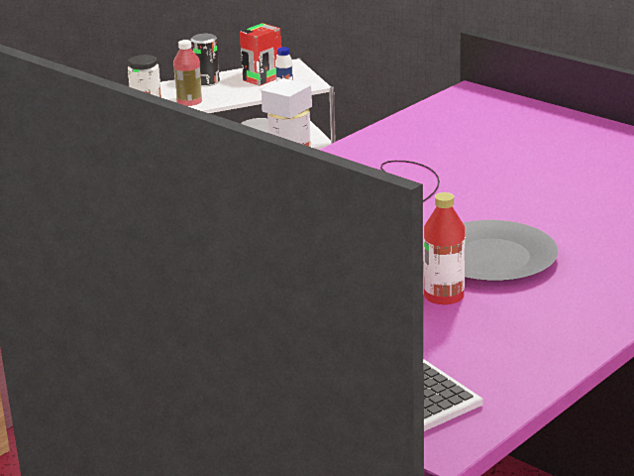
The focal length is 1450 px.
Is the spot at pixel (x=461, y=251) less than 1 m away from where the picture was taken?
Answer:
no
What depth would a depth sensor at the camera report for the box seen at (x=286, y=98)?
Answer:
2.48 m
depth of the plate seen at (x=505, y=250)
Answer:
2.46 m
